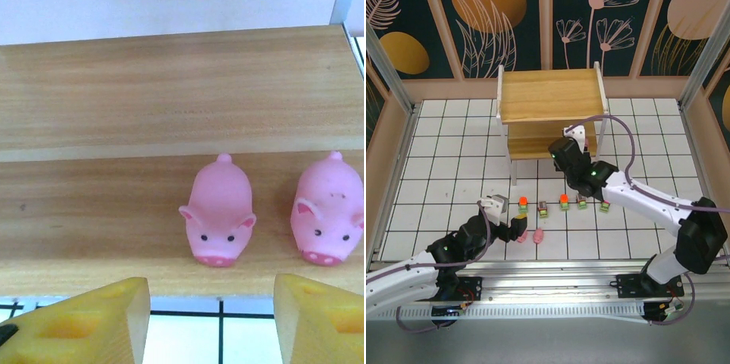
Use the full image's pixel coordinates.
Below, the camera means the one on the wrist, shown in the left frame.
<question>Tell me if the tool tip is pointed at the outer pig located at 331,209 with no more than 27 mm of miss.
A: Yes
B: No</question>
<answer>B</answer>
<question>what's the side-to-side gap from the fingers to the inner pig located at 220,213
Give it in millimeters.</question>
<answer>right 5 mm</answer>
<question>Say the depth of the outer pig located at 331,209.
A: 237 mm
B: 39 mm
C: 130 mm
D: 72 mm</question>
<answer>C</answer>
<question>How much more must the gripper move forward for its fingers to be level with the inner pig located at 220,213?
A: 45 mm
B: 353 mm
C: 177 mm
D: 89 mm</question>
<answer>A</answer>
